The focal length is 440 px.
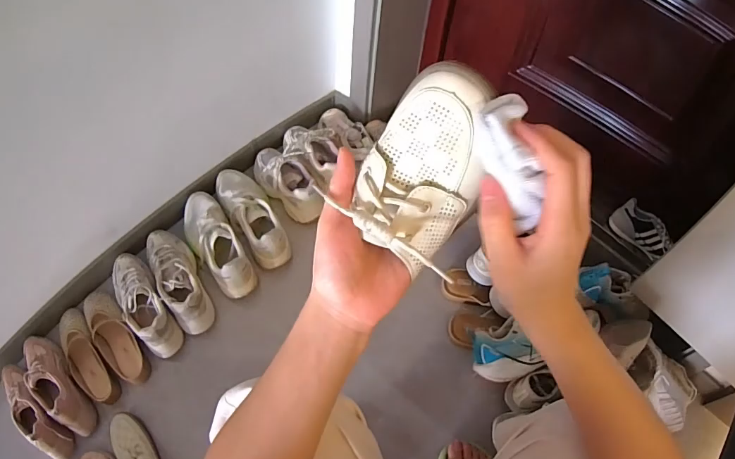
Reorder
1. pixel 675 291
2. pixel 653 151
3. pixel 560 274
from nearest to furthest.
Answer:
1. pixel 560 274
2. pixel 675 291
3. pixel 653 151

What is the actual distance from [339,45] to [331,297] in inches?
33.90

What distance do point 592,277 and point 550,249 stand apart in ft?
2.011

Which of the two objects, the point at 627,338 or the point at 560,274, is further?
the point at 627,338

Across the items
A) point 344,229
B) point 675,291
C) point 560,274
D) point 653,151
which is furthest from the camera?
point 653,151

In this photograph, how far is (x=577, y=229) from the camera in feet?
0.837

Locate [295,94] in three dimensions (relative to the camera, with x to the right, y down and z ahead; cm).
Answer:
(-18.1, -32.9, 102.5)

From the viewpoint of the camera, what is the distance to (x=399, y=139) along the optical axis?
29.7cm

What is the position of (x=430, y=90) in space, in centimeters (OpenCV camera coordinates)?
(4.1, -9.4, 28.0)

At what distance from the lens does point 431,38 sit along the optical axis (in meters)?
1.018

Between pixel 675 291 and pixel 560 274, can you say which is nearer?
pixel 560 274

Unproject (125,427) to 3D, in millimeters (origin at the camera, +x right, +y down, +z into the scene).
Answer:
(-490, 390, 700)

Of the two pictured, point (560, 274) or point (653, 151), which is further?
point (653, 151)

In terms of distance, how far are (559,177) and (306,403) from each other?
0.242 meters

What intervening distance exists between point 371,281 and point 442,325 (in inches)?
23.09

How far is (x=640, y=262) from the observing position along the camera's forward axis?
977 millimetres

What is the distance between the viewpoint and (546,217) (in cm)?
25.6

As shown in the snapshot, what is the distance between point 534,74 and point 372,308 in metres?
0.833

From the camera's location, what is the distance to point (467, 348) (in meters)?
0.839

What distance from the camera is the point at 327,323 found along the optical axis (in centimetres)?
31.6

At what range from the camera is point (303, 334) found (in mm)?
320

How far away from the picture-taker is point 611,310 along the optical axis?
860 mm

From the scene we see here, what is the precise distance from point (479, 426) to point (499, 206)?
626 millimetres
